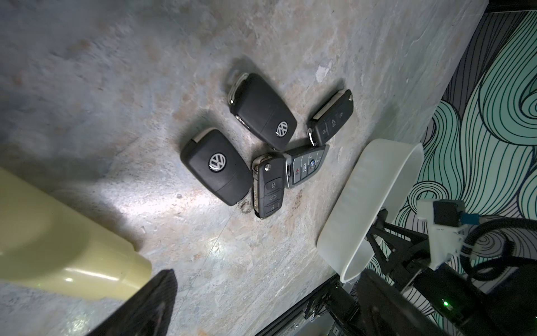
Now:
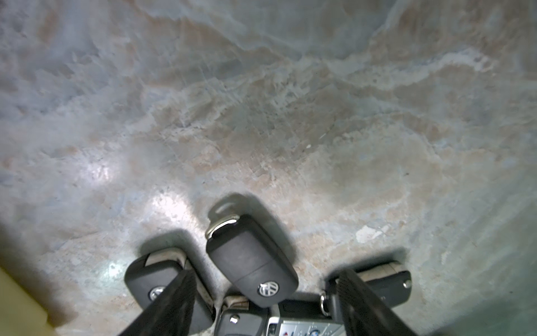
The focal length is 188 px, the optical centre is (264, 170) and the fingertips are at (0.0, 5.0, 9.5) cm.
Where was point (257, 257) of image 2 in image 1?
[269, 103]
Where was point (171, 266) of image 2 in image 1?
[216, 133]
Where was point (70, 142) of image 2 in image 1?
[80, 33]
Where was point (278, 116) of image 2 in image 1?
out of view
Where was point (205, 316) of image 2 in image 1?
[248, 174]
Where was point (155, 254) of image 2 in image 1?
[196, 135]
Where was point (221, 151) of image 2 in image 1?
[215, 16]
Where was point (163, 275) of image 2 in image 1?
[215, 143]
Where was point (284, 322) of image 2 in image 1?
[294, 161]
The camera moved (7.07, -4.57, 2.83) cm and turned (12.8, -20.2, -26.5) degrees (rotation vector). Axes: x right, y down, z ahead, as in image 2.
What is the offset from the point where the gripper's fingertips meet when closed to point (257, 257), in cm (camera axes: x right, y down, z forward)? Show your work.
Same point in image 1: (269, 103)
Lens distortion: small
Corrected for the turn = (269, 103) rotated by (-12.8, 20.2, 26.5) degrees = (357, 168)
Parallax in x = 357 - 257 = 100 px
Pixels from centre = 357 - 264 = 93 px
Depth = (focal length * move right - pixels from centre * move ahead) / parallax = (188 * 7.07 - 93 * 2.83) / 100 = (1329.16 - 263.19) / 100 = 1065.97 / 100 = 10.7 cm
Right of the camera ≈ -0.4 cm
Down from the camera ≈ 4.6 cm
From the fingertips = (right, down, depth) - fingertips = (-0.4, 4.6, 10.7) - (0.0, 5.0, 9.5) = (-0.4, -0.4, 1.2) cm
Between the fingers? maybe
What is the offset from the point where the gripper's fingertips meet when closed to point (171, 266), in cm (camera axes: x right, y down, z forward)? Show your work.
Same point in image 1: (216, 133)
Lens distortion: small
Corrected for the turn = (216, 133) rotated by (-12.8, 20.2, 26.5) degrees = (293, 173)
Parallax in x = 293 - 171 = 122 px
Pixels from centre = 293 - 264 = 29 px
Depth = (focal length * move right - pixels from centre * move ahead) / parallax = (188 * 7.07 - 29 * 2.83) / 122 = (1329.16 - 82.07) / 122 = 1247.09 / 122 = 10.2 cm
Right of the camera ≈ -5.0 cm
Down from the camera ≈ 4.9 cm
From the fingertips = (right, down, depth) - fingertips = (-5.0, 4.9, 10.2) - (0.0, 5.0, 9.5) = (-5.0, -0.1, 0.7) cm
Between the fingers? no
